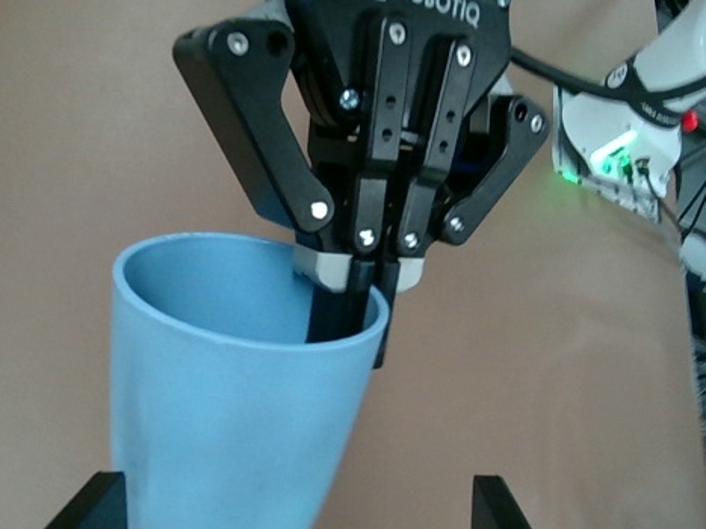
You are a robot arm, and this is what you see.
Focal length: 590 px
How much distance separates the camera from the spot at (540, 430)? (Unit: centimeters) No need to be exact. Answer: 71cm
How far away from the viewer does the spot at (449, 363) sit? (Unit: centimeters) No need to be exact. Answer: 70cm
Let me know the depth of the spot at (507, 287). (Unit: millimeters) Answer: 781mm
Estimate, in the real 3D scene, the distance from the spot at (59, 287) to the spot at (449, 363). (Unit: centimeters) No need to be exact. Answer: 43cm
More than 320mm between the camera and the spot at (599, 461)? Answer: yes
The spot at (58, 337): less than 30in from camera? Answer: yes
